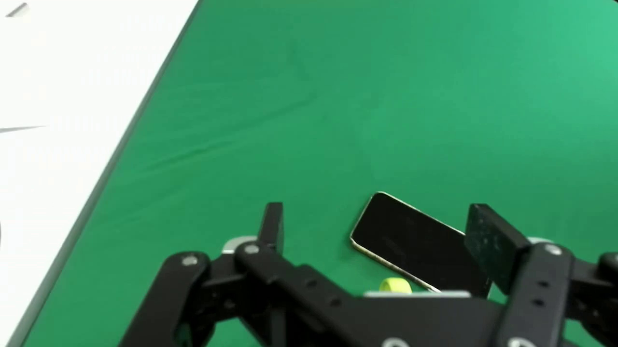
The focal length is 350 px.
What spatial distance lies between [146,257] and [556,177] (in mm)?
480

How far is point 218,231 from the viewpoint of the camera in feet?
1.268

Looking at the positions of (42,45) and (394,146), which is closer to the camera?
(394,146)

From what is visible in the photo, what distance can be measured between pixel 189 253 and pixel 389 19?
21.99 inches

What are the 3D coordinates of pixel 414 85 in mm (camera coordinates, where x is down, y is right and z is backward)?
(-127, 147, -499)

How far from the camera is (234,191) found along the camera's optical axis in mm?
411

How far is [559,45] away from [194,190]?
1.895 ft

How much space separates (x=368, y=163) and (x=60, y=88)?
1.415 feet

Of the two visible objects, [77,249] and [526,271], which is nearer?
[526,271]

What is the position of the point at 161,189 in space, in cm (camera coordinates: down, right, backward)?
(1.6, -17.3, -41.0)

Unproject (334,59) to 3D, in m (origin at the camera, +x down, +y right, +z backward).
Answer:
(-0.170, 0.035, -0.520)

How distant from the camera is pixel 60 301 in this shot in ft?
1.140

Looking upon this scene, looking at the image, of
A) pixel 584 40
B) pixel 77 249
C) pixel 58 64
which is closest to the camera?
pixel 77 249

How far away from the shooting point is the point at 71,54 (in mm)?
519

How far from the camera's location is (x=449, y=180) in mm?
423

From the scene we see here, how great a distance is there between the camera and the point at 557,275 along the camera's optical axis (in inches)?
3.83

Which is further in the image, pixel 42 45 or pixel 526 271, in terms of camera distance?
pixel 42 45

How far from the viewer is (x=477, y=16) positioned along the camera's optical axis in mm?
575

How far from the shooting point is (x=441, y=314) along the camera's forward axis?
89 mm

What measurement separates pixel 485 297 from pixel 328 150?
234 millimetres

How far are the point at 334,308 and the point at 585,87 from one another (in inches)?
23.20

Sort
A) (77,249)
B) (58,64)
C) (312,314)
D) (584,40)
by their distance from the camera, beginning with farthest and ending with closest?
(584,40) → (58,64) → (77,249) → (312,314)

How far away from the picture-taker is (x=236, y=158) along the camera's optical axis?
43.3 cm
